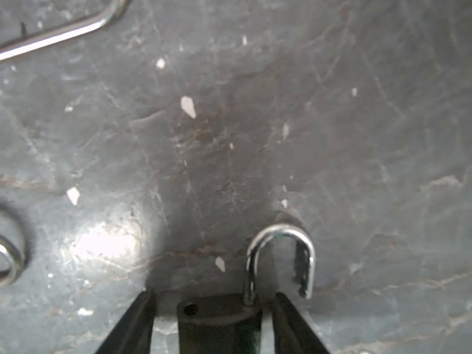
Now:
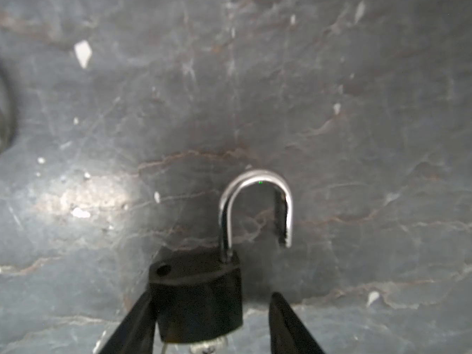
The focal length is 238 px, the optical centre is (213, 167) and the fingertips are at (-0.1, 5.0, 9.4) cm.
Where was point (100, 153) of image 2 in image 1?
[95, 264]
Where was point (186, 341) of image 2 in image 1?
out of view
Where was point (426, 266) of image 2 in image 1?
[410, 324]
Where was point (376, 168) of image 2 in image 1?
[333, 244]
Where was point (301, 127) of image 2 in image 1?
[257, 221]
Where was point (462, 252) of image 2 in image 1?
[443, 308]
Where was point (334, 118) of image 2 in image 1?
[284, 211]
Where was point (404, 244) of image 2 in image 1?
[381, 306]
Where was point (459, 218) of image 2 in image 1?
[429, 277]
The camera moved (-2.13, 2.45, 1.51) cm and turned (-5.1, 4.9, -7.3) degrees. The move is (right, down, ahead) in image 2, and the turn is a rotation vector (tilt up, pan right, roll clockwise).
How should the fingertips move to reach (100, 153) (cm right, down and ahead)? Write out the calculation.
Match in image 1: (95, 264)
Lens distortion: small, but non-square pixels can throw off triangulation
Depth by eye ≈ 7.5 cm
Right of the camera = (x − centre x) × depth ÷ focal length = (100 − 213) × 7.5 ÷ 238 = -3.6 cm
Down from the camera = (y − centre y) × depth ÷ focal length = (153 − 167) × 7.5 ÷ 238 = -0.4 cm
From the fingertips = (right, down, depth) − fingertips = (-3.6, -0.4, 7.5) − (-0.1, 5.0, 9.4) = (-3.5, -5.4, -1.9) cm
Between the fingers? no
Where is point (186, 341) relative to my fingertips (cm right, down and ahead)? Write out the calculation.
Match in image 1: out of view, so can't triangulate
Depth by eye ≈ 8.1 cm
Right of the camera ≈ -0.9 cm
Down from the camera ≈ 5.5 cm
From the fingertips = (right, down, depth) − fingertips = (-0.9, 5.5, 8.1) − (-0.1, 5.0, 9.4) = (-0.8, 0.5, -1.3) cm
Between the fingers? yes
